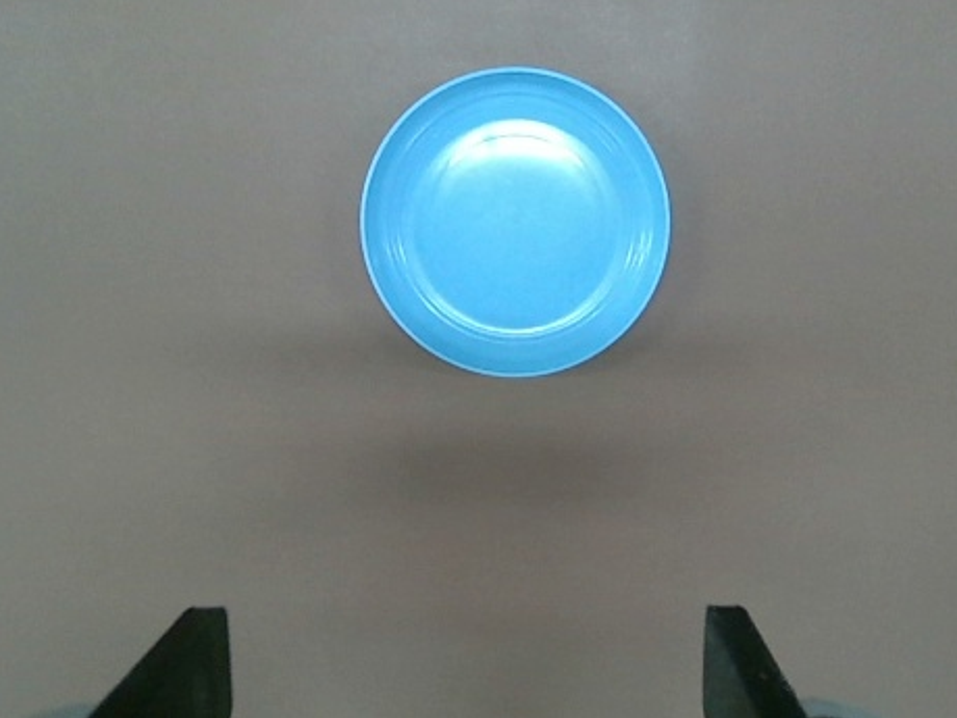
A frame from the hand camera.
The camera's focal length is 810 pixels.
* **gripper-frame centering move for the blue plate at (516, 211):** 0.7 cm right, then 10.0 cm up
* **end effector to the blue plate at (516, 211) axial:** 37.2 cm
